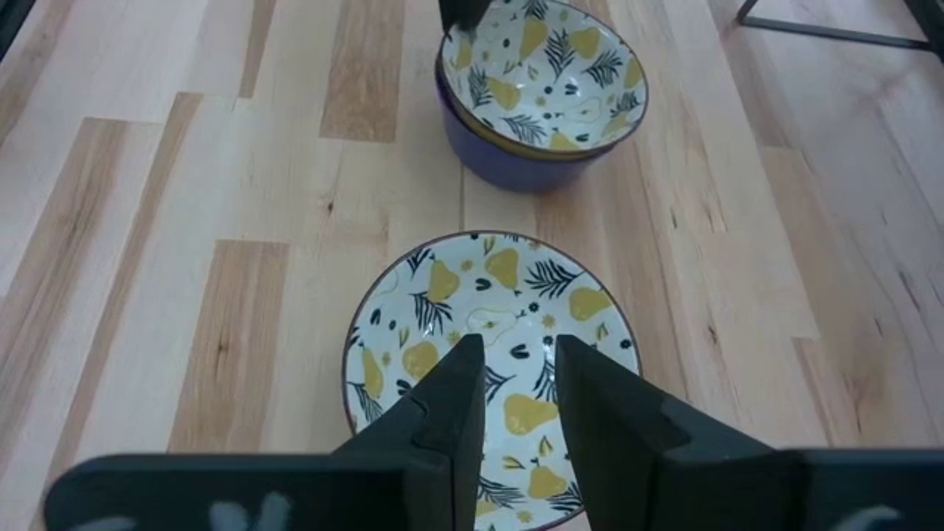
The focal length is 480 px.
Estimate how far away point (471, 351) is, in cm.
9.5
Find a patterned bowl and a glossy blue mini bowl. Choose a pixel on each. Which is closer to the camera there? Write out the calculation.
Patterned bowl: at (546, 75), depth: about 30.7 cm
Glossy blue mini bowl: at (519, 174), depth: about 27.8 cm
Compare the depths: 27.8 < 30.7
Closer: glossy blue mini bowl
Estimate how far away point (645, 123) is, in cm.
34.7
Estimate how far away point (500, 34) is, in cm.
29.2
